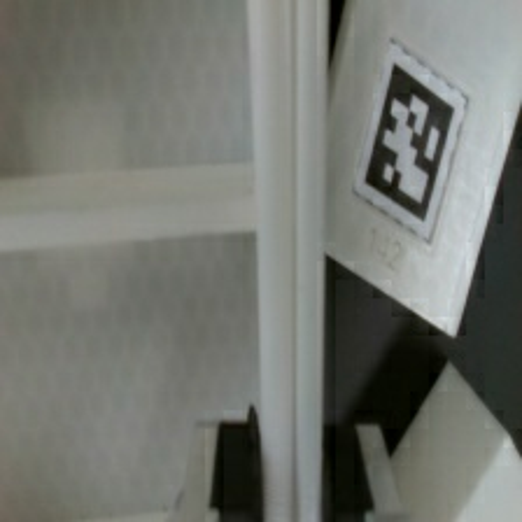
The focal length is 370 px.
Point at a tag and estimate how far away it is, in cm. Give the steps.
Position in the image: (427, 96)
Edges: (330, 162), (503, 168)
Span in pixels = √((503 − 330)² + (168 − 162)²) = 173 px
Actual span ≈ 5.6 cm
Depth = focal length × actual span ÷ span in pixels = 370 × 5.6 ÷ 173 = 12.0 cm
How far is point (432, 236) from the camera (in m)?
0.12
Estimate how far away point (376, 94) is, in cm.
11.3
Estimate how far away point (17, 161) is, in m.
0.08
